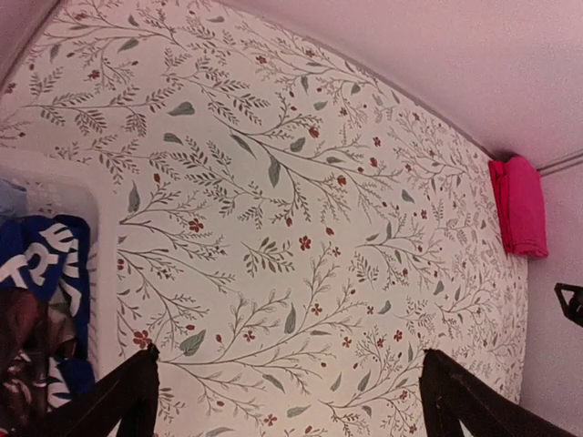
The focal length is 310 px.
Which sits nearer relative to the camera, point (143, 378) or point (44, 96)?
point (143, 378)

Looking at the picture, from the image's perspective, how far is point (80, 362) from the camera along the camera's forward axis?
0.17 meters

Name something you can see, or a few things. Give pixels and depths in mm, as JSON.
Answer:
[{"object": "royal-blue shirt", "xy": [50, 259], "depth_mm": 164}, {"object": "red-pink garment", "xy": [519, 205], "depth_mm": 604}]

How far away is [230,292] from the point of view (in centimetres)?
30.8

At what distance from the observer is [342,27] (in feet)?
1.44

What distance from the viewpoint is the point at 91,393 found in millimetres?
61

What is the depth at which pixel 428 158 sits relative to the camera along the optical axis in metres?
0.52

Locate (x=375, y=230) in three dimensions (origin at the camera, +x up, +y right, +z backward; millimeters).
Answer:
(-23, 120, -417)

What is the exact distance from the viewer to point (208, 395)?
0.887 feet

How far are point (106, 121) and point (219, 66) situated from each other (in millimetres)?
160

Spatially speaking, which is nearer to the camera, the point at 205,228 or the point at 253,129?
the point at 205,228

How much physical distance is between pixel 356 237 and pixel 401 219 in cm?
9.6

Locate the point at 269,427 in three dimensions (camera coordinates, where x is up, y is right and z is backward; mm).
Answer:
(-236, -22, -288)

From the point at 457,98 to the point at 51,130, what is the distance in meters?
0.68

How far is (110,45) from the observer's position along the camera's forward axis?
0.976ft

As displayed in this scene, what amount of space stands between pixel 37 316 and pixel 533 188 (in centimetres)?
98.3

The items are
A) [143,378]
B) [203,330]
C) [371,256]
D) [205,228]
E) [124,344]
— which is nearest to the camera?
[143,378]

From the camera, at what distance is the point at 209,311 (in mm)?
293
